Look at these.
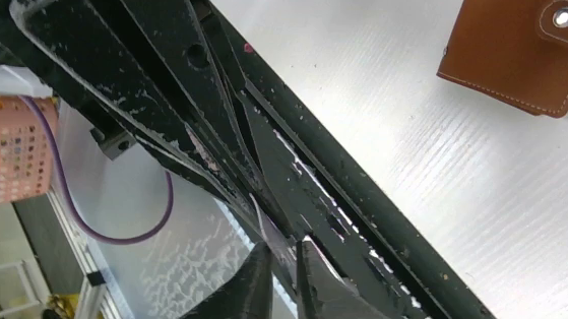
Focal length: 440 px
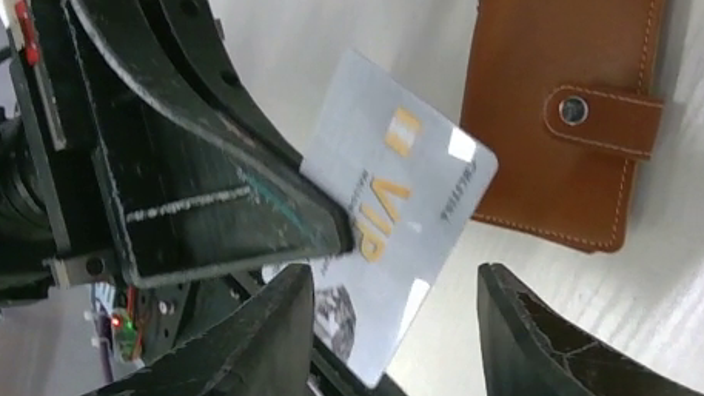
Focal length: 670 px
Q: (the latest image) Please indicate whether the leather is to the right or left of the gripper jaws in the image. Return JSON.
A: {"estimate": "right"}
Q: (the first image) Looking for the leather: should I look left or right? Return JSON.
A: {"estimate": "right"}
